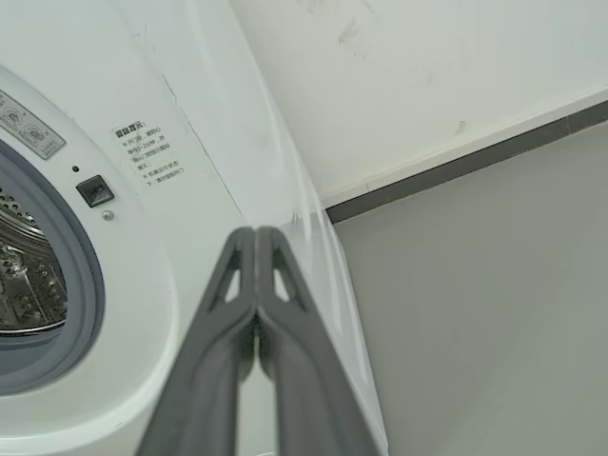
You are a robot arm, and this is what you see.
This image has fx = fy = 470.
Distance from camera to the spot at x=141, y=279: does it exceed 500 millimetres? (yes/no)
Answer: no
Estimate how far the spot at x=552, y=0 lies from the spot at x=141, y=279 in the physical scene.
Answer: 86 centimetres
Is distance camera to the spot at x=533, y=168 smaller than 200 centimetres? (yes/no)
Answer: yes
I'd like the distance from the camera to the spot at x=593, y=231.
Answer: 77 centimetres
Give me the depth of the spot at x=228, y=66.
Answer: 52 centimetres
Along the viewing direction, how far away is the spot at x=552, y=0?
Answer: 85 centimetres
